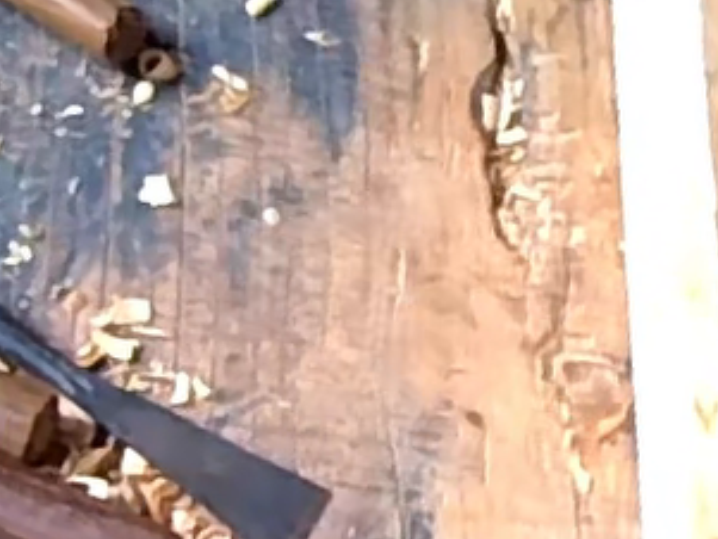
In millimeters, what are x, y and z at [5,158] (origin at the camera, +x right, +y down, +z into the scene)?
(-90, -29, 347)

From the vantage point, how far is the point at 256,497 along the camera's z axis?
1.000ft

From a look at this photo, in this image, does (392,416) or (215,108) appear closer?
(392,416)

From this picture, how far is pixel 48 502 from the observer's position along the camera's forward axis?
0.283 metres

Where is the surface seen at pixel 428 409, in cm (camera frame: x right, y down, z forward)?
(1.6, 3.2, 32.1)

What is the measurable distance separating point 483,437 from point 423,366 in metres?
0.022

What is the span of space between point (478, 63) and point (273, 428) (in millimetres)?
119

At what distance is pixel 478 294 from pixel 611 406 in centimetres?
4.0

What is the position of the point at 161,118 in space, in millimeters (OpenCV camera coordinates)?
(-51, -39, 357)

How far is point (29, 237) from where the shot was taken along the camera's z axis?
336 millimetres

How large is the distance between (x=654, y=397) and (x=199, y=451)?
4.03 inches

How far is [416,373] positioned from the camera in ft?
1.065

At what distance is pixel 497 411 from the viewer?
0.322 meters

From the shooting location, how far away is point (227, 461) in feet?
1.010

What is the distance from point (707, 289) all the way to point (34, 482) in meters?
0.152

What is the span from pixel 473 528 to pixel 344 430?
36 mm

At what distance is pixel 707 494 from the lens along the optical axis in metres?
0.291

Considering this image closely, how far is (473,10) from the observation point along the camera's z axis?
0.383 meters

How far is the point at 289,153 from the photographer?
0.354 m
